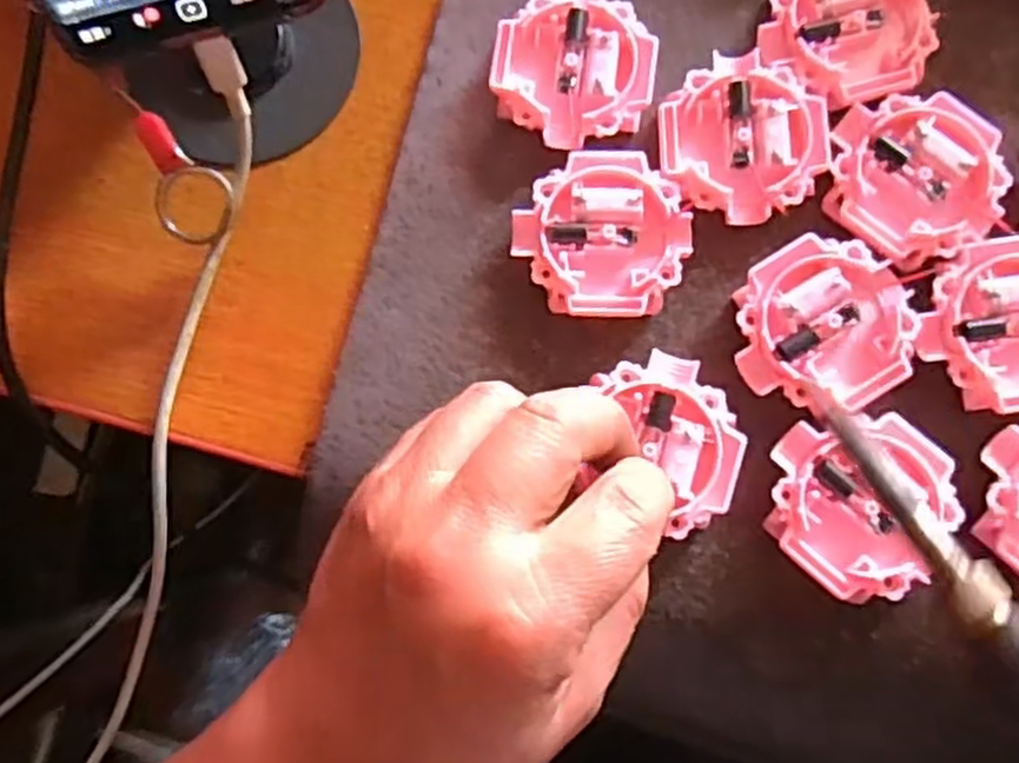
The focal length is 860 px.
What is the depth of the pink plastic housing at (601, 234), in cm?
27.6
